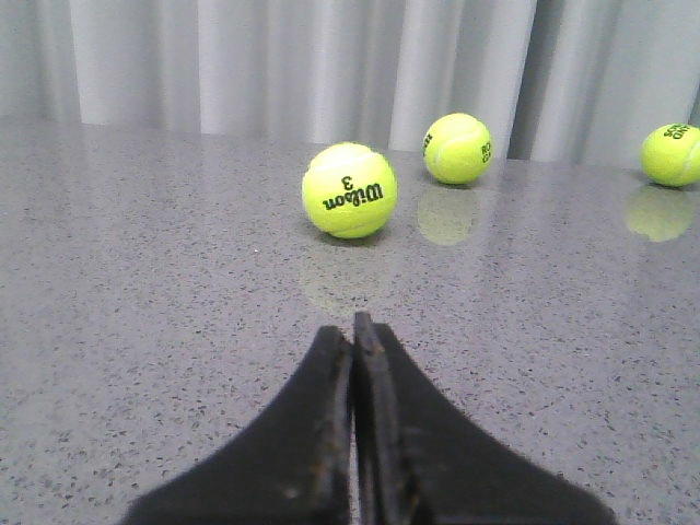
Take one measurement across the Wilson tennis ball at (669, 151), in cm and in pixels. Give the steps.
Actual size ~ 6.1 cm
Edge pixels: (669, 125), (669, 185)
Apparent size = 185 - 125 = 60 px
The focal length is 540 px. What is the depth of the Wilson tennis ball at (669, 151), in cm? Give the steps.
Depth = focal length * actual size / apparent size = 540 * 6.1 / 60 = 54.9 cm
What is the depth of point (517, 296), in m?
0.326
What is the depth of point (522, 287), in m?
0.338
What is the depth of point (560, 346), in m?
0.280
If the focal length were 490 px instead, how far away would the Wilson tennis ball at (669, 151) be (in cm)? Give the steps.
Depth = focal length * actual size / apparent size = 490 * 6.1 / 60 = 49.8 cm
